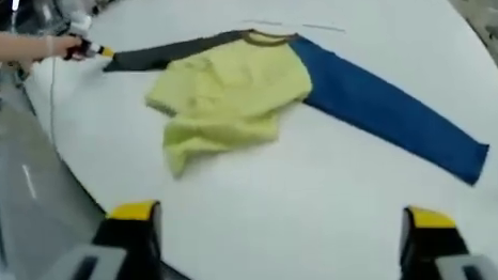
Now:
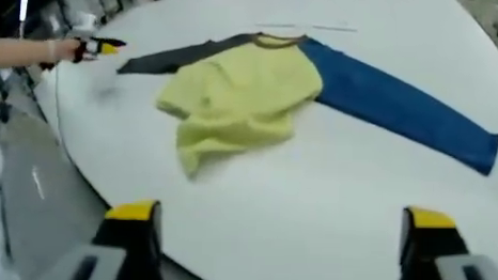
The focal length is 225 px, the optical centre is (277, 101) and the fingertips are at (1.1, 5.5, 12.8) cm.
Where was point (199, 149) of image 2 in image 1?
[185, 148]
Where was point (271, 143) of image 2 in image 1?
[257, 144]
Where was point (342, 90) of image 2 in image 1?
[331, 92]
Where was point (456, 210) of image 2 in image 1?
[452, 212]
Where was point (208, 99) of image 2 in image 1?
[196, 98]
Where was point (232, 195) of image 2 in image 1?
[220, 195]
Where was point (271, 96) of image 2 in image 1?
[260, 96]
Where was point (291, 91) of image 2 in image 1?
[280, 91]
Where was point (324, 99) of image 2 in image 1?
[312, 101]
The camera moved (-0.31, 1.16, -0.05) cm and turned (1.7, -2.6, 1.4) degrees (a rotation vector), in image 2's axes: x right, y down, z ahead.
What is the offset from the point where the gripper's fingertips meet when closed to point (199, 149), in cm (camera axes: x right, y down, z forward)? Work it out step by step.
In image 1: (185, 148)
Lens distortion: small
Corrected for the turn = (185, 148) rotated by (-1.7, 2.6, -1.4) degrees = (197, 156)
Disparity in y = 156 − 149 = 7 px, too small to triangulate
Depth ≈ 28.5 cm
Right of the camera ≈ -10.5 cm
Down from the camera ≈ 6.5 cm
Offset = (right, down, depth) − fingertips = (-10.5, 6.5, 28.5) − (1.1, 5.5, 12.8) = (-11.6, 1.0, 15.7) cm
Is that point where the fingertips would close? no
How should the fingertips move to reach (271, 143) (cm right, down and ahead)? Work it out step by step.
In image 1: (257, 144)
Lens distortion: small
Corrected for the turn = (257, 144) rotated by (-1.7, 2.6, -1.4) degrees = (268, 151)
Disparity in y = 151 − 143 = 8 px, too small to triangulate
Depth ≈ 30.8 cm
Right of the camera ≈ -0.8 cm
Down from the camera ≈ 5.9 cm
Offset = (right, down, depth) − fingertips = (-0.8, 5.9, 30.8) − (1.1, 5.5, 12.8) = (-1.9, 0.4, 18.0) cm
Is that point where the fingertips would close? no
